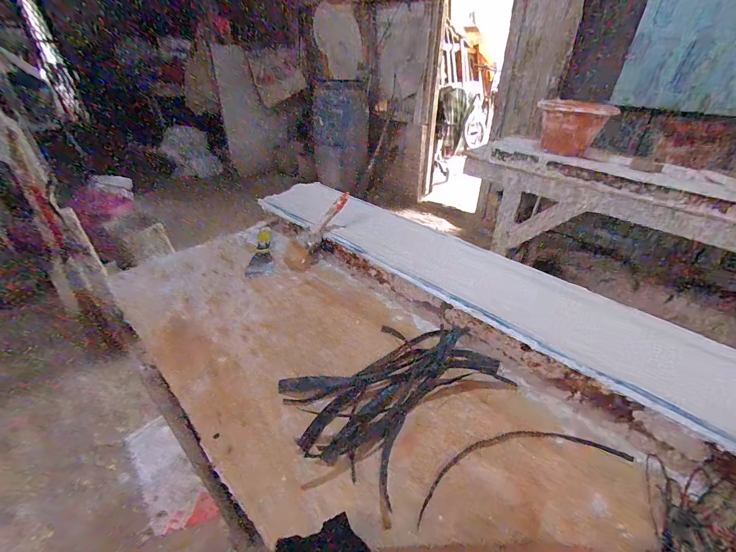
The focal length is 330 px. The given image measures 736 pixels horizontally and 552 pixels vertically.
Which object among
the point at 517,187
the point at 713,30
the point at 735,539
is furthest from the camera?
the point at 713,30

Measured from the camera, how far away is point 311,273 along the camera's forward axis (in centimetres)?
69.4

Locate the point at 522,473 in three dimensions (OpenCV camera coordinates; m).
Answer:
(0.180, 0.230, 0.381)

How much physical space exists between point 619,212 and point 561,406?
3.305 ft

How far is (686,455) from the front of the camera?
39.0 cm

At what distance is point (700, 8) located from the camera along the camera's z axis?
4.841ft

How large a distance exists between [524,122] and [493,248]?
1043 mm

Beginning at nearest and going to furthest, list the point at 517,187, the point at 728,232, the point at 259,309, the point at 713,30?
the point at 259,309, the point at 728,232, the point at 517,187, the point at 713,30

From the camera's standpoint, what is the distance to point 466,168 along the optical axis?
1470 millimetres

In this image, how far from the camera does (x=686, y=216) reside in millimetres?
1045

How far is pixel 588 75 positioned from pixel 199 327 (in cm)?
222.6

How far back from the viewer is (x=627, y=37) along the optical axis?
1.641m

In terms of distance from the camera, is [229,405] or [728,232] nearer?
[229,405]

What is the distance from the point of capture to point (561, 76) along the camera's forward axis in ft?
5.813

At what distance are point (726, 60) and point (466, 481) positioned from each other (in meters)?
2.261

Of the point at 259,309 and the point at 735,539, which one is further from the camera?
the point at 259,309

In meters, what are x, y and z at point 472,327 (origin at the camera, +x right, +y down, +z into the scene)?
(0.174, 0.086, 0.547)

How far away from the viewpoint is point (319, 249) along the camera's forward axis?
2.352 ft

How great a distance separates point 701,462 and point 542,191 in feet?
3.576

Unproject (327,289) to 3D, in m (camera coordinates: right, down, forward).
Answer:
(-0.081, 0.026, 0.659)

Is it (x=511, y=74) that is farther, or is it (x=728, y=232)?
(x=511, y=74)

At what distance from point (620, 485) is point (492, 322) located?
0.761 feet

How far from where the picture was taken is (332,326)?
0.574m
